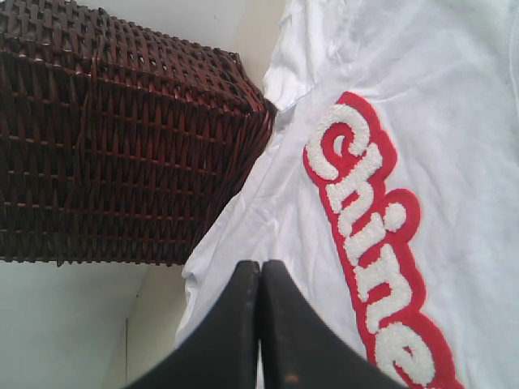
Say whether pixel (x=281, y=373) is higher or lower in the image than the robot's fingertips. In the image, pixel (x=281, y=373) appears lower than the robot's fingertips.
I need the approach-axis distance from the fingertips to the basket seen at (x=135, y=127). That'd be 33.2 centimetres.
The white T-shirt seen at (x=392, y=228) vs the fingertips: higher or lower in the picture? In the picture, the white T-shirt seen at (x=392, y=228) appears higher than the fingertips.
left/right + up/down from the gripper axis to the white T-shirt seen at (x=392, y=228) Move 9.2 centimetres to the right and 5.4 centimetres down.
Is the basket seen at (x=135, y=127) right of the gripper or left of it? Looks like left.
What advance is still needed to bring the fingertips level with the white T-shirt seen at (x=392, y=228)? 14.6 centimetres more.
